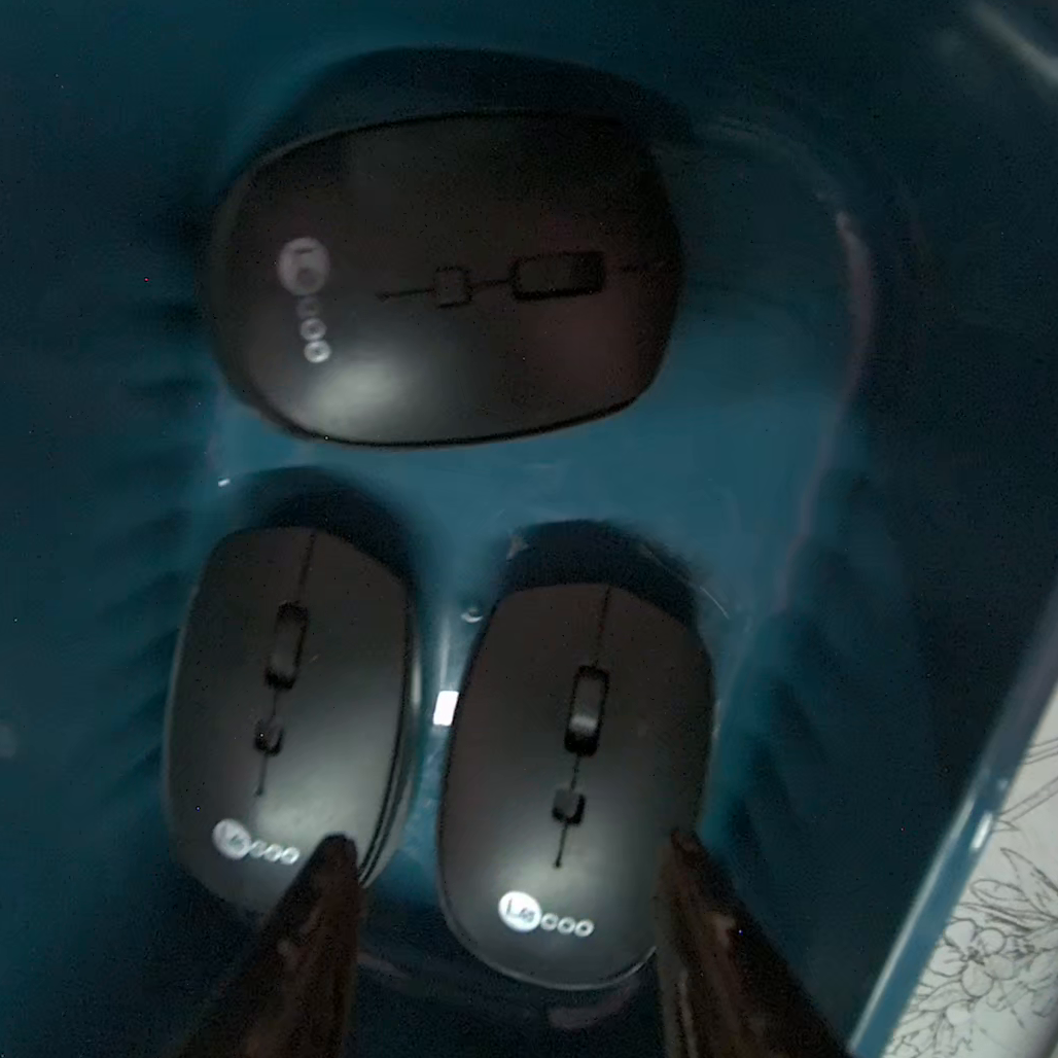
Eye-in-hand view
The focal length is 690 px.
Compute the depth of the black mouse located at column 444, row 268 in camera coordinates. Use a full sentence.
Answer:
The range from the camera to the black mouse located at column 444, row 268 is 12.5 cm.
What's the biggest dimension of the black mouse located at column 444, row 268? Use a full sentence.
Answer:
Based on the photo, the length of the black mouse located at column 444, row 268 is estimated at 9.1 cm.
